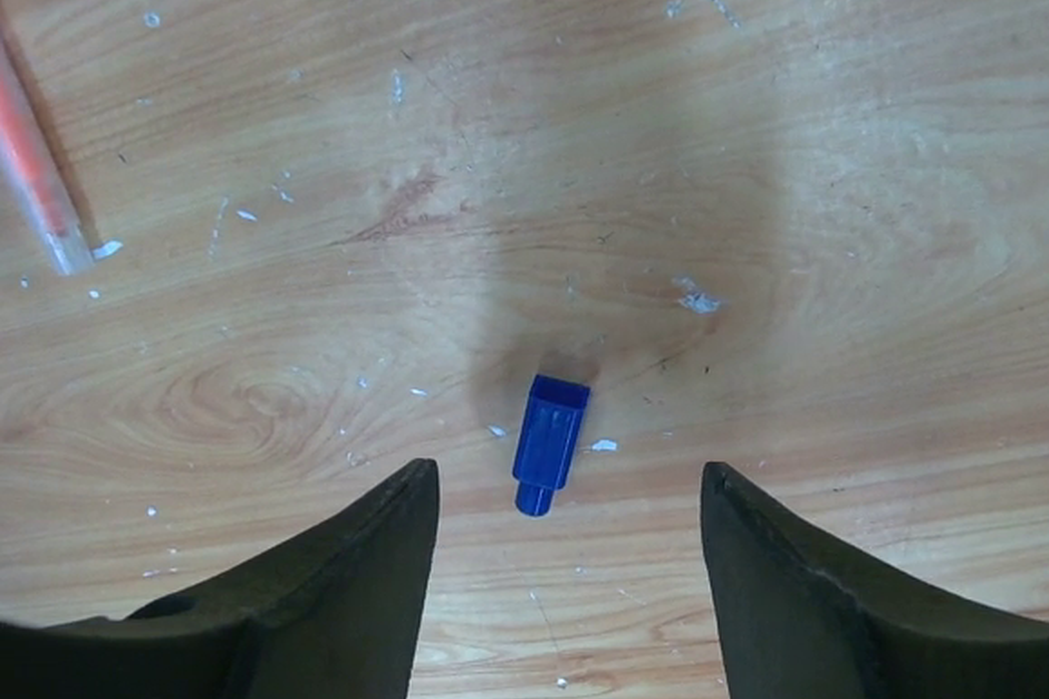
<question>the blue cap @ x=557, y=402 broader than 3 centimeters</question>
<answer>No</answer>
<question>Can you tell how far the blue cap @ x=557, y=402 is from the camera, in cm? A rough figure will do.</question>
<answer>Close to 16 centimeters.</answer>
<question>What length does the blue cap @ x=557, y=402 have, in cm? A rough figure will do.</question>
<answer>Around 3 centimeters, longest side.</answer>
